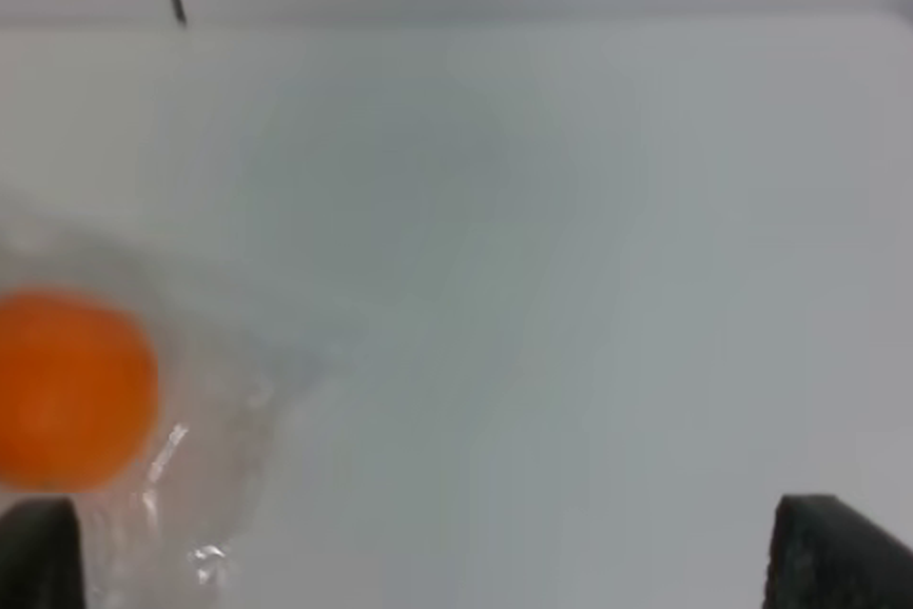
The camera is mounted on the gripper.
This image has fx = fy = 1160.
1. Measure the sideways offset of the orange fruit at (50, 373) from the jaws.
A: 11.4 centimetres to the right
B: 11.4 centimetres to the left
B
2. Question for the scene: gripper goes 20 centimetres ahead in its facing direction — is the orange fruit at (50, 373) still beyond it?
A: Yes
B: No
A
